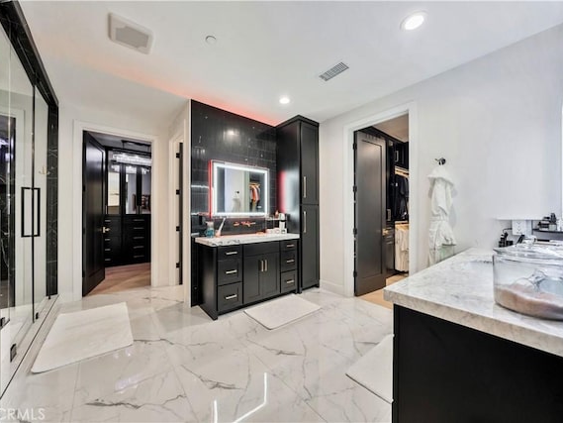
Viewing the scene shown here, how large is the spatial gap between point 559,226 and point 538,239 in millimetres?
164

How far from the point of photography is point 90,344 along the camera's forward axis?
1.99 meters

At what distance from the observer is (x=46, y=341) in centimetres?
202

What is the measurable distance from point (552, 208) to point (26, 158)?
4929mm

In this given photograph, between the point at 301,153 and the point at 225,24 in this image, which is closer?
the point at 225,24

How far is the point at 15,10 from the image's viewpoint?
1.60 m

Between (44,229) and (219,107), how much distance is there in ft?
8.89

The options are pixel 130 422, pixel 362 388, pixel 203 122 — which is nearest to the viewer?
pixel 130 422

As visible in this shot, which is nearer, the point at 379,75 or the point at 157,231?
the point at 379,75

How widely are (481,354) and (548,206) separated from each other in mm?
1965

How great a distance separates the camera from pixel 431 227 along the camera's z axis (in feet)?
7.78

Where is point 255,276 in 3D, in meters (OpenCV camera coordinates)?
(-0.35, 0.84, 2.92)

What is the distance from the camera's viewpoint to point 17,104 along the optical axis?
2.10 metres

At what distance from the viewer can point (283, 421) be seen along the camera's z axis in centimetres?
133

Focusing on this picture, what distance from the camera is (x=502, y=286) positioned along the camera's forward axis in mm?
731

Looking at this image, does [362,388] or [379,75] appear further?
[379,75]

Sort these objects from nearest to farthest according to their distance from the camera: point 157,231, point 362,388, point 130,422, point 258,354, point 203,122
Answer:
point 130,422 < point 362,388 < point 258,354 < point 203,122 < point 157,231

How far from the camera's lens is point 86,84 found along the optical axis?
8.09 feet

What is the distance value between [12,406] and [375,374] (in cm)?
242

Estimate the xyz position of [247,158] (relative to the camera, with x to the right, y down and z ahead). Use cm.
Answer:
(-53, -80, 347)

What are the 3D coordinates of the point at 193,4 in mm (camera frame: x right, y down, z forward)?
(-629, -1458, 1577)

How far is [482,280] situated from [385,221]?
3.02 metres

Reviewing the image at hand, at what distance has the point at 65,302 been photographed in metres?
2.89
